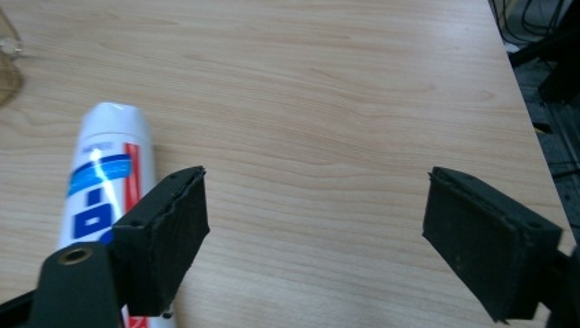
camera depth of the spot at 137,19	315 mm.
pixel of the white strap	Not in this picture.
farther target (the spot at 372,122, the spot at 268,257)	The spot at 372,122.
